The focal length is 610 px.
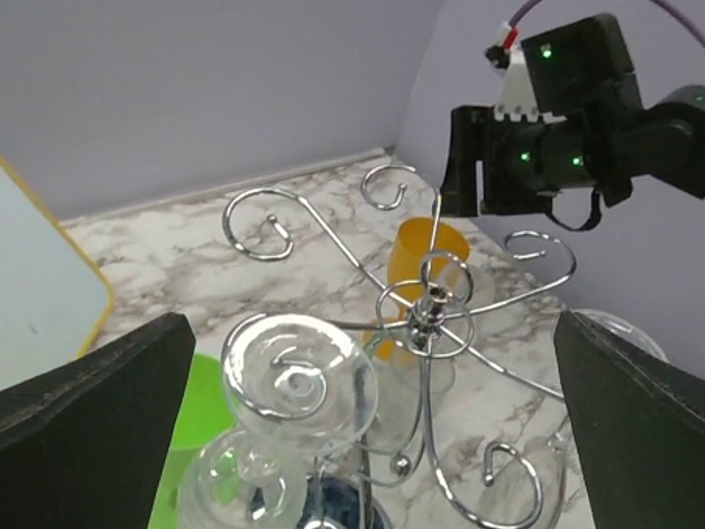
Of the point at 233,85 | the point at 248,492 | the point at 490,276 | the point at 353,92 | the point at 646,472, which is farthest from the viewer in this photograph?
the point at 353,92

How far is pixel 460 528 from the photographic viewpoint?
1.986 feet

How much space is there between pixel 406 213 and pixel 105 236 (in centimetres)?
44.2

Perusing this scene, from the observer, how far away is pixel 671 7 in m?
0.70

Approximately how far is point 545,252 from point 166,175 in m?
0.57

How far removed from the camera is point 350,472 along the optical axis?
0.62 metres

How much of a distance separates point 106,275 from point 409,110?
0.60 meters

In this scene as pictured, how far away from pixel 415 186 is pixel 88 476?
96.9 cm

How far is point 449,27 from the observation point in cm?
97.1

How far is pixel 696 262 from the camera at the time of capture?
78.1cm

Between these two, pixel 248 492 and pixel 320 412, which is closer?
pixel 320 412

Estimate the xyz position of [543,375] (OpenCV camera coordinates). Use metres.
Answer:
(0.251, 0.145, 0.787)

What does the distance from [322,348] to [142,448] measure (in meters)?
0.16

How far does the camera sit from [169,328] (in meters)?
0.14

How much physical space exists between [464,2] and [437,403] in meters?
0.62

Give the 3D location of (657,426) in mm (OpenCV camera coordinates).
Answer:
(46, 25, 90)

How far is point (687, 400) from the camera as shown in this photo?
0.09 meters

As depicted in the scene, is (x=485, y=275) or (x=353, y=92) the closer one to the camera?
(x=485, y=275)

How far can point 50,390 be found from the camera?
10.1cm

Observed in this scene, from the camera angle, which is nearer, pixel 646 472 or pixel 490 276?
pixel 646 472

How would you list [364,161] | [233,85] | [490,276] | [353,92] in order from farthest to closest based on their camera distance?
[364,161] → [353,92] → [490,276] → [233,85]

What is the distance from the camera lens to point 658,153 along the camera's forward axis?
15.80 inches

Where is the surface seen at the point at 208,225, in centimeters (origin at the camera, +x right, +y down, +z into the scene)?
(-19.4, -5.3, 84.5)
